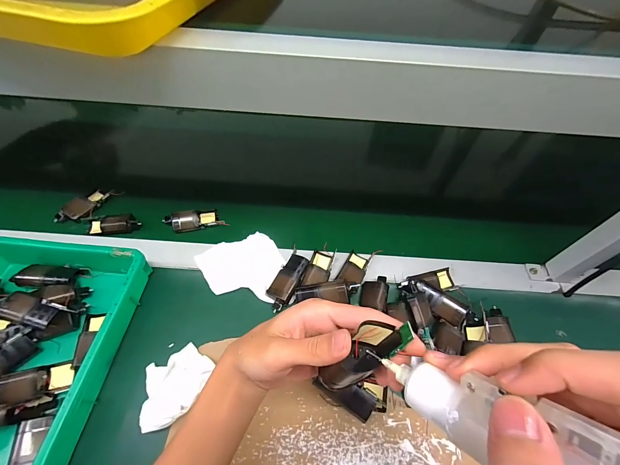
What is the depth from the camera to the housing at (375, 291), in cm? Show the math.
Edges: (381, 276), (381, 311)
True size across the view: about 5.4 cm
Apparent size = 311 - 276 = 35 px
Focal length: about 290 px
Distance = focal length * true size / apparent size = 290 * 5.4 / 35 = 44.7 cm
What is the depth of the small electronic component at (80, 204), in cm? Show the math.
Edges: (54, 216), (113, 195)
True size across the view: about 11.1 cm
Apparent size = sqrt((113 - 54)^2 + (216 - 195)^2) = 63 px
Distance = focal length * true size / apparent size = 290 * 11.1 / 63 = 51.1 cm
